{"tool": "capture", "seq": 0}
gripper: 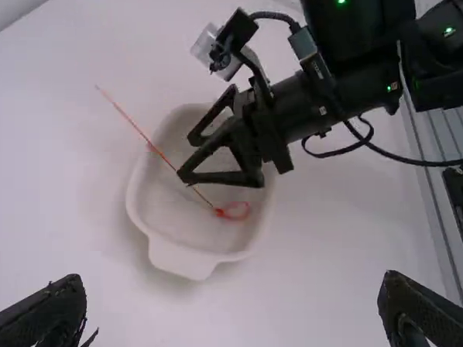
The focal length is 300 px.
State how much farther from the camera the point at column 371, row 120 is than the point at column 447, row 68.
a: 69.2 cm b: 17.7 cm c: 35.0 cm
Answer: c
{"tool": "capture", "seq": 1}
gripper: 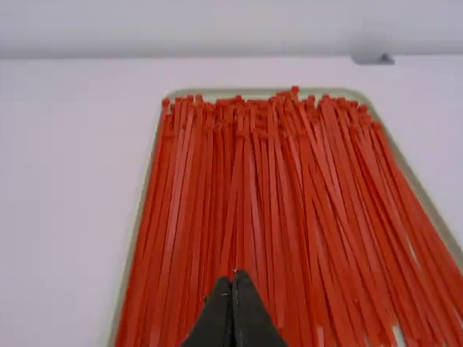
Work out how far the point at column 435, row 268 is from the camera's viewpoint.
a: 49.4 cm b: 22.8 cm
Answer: b
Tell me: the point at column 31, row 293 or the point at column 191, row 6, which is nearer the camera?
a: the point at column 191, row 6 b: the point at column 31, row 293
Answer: b
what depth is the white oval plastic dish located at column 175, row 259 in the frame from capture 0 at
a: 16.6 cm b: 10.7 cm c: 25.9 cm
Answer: c
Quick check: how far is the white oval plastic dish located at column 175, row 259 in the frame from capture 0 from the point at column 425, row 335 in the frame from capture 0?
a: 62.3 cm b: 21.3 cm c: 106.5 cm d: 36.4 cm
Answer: b
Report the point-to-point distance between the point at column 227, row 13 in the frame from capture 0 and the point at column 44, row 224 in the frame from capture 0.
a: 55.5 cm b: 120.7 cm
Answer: a
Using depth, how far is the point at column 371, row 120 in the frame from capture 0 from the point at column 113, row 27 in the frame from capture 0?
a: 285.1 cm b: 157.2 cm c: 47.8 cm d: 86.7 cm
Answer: c
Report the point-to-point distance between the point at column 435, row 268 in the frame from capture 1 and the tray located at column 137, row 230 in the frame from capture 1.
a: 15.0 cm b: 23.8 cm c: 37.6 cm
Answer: b
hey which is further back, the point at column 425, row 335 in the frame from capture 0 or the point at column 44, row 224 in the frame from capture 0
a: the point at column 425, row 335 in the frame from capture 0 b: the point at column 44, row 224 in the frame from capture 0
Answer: b
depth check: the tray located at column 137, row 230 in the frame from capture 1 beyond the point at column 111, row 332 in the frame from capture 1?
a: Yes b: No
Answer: a
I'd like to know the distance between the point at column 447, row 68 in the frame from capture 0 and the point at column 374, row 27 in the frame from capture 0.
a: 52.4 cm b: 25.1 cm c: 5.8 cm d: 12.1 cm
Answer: c
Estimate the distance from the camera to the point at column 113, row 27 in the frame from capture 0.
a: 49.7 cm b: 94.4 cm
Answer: a
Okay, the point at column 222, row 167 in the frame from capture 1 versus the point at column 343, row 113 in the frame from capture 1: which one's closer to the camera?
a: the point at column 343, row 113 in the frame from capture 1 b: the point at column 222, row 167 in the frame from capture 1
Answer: b
